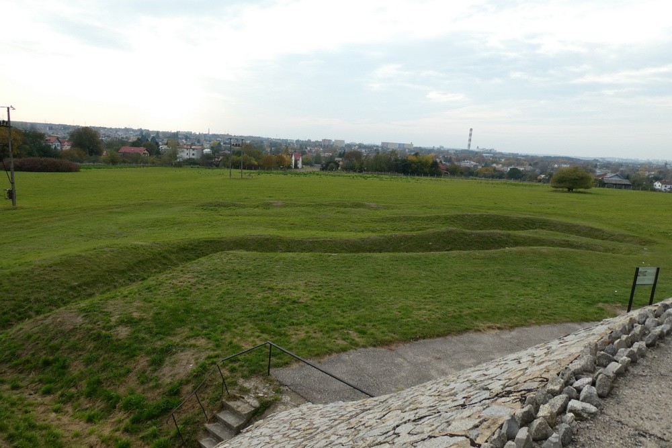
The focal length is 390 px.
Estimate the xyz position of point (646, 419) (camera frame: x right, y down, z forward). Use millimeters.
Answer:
(3520, 2220, 4371)

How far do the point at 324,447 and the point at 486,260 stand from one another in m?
17.0

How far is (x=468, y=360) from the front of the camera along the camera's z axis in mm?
10812

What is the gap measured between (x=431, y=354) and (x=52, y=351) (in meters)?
10.9

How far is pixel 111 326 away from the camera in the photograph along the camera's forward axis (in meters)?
11.9

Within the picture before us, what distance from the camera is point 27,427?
849 cm

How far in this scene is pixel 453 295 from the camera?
15648 millimetres

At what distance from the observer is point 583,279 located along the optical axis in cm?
1905

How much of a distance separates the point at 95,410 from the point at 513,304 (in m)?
13.9

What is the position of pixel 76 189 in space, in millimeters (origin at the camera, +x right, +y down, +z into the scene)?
(-33195, -4392, 49344)

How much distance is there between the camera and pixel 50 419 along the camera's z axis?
29.1 feet

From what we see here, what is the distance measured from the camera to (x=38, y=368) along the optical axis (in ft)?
34.6

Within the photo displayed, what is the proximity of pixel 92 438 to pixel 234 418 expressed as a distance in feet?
10.2

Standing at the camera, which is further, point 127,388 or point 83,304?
point 83,304

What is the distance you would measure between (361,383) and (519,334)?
20.3 ft

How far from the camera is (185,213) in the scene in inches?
1272

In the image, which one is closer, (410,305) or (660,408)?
(660,408)

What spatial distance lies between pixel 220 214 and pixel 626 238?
3206 cm

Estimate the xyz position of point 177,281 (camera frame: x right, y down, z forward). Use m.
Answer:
(-6.50, 2.34, 15.75)

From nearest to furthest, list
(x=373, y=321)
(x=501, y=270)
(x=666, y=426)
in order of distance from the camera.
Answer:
(x=666, y=426) < (x=373, y=321) < (x=501, y=270)

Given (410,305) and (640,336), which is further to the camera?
(410,305)

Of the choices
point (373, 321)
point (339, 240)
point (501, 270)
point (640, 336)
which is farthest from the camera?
point (339, 240)

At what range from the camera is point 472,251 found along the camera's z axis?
871 inches
